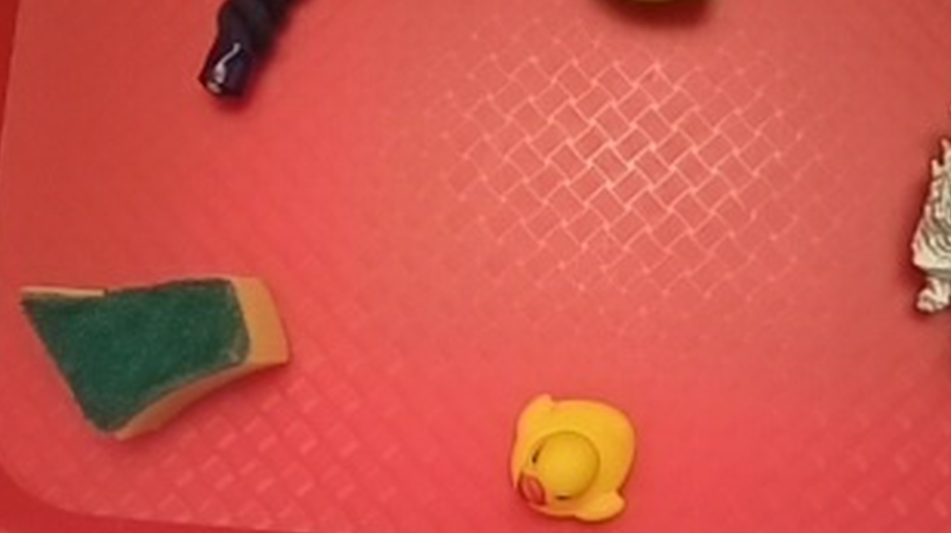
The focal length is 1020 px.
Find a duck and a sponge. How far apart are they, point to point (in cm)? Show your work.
Duck: pixel (567, 454), depth ≈ 26.1 cm
Sponge: pixel (149, 349), depth ≈ 26.2 cm
Difference in the image plane ≈ 11.2 cm
Depth difference = 26.2 - 26.1 = 0.1 cm
Straight-line distance = sqrt(difference in the image plane^2 + depth difference^2) = sqrt(11.2^2 + 0.1^2) = 11.2 cm
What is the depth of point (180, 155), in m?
0.296
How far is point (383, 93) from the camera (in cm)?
29.5
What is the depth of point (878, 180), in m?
0.287
